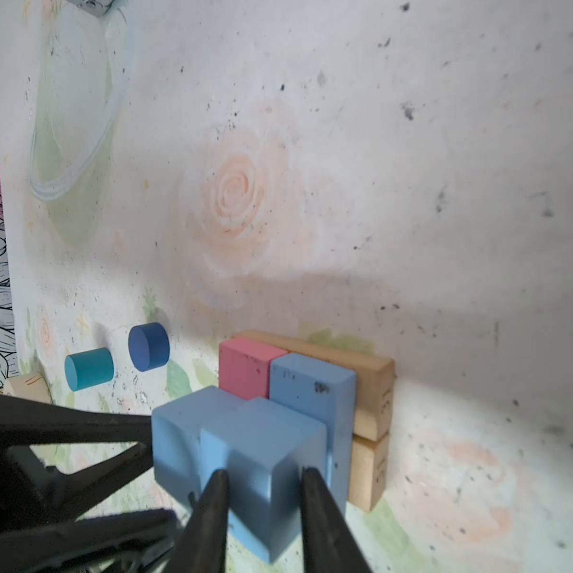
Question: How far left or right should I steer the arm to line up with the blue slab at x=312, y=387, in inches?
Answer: 0.7 inches to the right

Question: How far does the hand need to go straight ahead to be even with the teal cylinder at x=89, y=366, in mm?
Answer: approximately 162 millimeters

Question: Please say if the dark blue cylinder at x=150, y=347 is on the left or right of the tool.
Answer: left

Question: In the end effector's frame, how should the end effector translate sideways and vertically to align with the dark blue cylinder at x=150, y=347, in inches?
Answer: 2.9 inches to the left, then 1.3 inches down

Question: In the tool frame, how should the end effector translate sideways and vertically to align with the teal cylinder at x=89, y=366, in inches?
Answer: 5.7 inches to the left, then 3.2 inches down

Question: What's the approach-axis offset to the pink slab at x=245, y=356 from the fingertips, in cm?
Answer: approximately 4.5 centimeters

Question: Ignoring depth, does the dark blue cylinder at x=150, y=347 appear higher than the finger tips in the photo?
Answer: yes

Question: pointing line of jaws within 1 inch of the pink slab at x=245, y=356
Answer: yes

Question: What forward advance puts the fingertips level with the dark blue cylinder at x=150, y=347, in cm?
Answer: approximately 11.6 centimeters

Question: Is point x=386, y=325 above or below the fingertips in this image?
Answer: above

